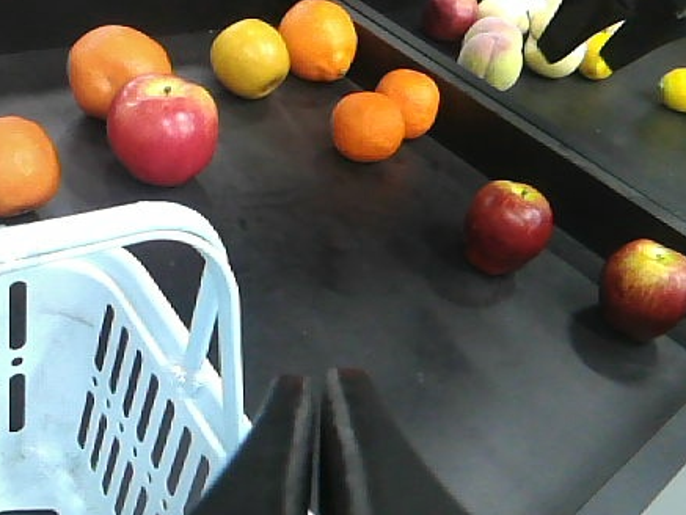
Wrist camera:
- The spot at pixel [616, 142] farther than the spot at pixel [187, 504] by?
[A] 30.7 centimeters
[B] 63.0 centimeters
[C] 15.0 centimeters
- B
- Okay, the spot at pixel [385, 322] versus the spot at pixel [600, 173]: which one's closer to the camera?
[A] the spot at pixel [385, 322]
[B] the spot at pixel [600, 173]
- A
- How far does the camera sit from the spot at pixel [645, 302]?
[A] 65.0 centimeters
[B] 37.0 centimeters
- A
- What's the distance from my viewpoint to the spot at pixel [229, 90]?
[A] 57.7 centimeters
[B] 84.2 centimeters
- B
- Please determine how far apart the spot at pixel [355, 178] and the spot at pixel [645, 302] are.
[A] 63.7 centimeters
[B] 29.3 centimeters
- B
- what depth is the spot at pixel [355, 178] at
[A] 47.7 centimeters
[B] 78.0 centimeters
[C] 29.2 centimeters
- B
